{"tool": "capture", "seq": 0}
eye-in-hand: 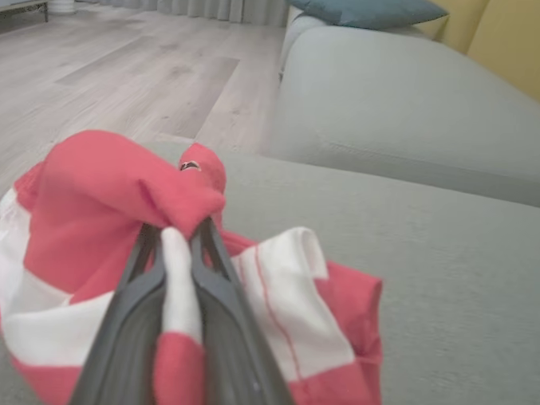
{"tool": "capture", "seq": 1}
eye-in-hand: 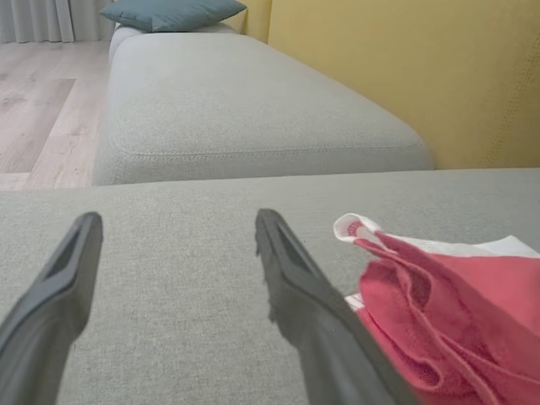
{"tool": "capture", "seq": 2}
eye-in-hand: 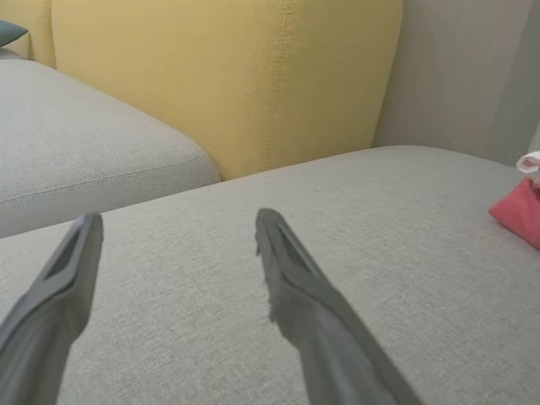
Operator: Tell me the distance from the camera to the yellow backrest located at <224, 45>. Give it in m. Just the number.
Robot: 0.62
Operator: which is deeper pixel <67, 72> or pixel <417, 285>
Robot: pixel <67, 72>
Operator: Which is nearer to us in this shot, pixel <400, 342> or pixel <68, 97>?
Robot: pixel <400, 342>
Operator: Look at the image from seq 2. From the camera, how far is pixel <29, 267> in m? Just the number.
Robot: 0.25
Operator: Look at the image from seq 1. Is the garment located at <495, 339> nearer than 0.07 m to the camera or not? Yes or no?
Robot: no
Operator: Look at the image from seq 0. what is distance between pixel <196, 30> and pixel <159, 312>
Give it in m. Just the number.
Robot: 3.21
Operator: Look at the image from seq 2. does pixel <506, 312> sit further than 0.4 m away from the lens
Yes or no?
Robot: no
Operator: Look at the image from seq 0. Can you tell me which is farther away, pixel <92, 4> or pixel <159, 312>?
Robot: pixel <92, 4>
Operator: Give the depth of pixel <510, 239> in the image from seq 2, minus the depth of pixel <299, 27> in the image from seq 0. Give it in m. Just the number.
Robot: -1.29
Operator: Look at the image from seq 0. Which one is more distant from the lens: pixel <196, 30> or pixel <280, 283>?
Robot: pixel <196, 30>
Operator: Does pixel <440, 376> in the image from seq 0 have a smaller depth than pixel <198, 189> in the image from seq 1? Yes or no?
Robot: yes
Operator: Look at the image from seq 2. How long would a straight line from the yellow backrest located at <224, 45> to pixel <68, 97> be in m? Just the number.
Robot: 0.36
